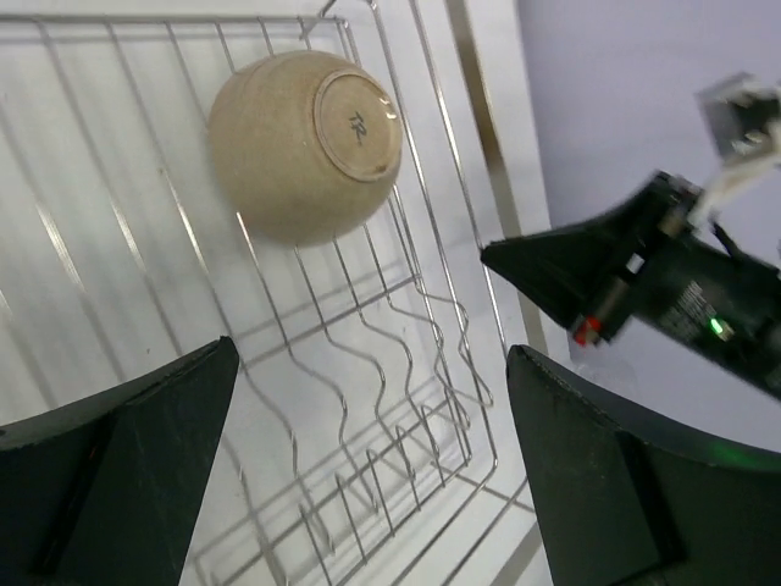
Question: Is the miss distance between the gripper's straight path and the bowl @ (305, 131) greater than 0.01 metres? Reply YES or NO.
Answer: YES

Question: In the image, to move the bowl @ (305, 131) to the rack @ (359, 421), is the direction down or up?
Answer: down

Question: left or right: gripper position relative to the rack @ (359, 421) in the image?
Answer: right

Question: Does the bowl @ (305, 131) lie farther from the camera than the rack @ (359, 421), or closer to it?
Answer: closer

